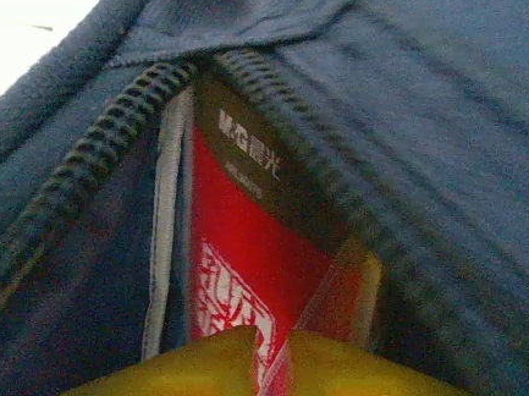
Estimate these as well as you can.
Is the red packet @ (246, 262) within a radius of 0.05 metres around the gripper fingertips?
yes
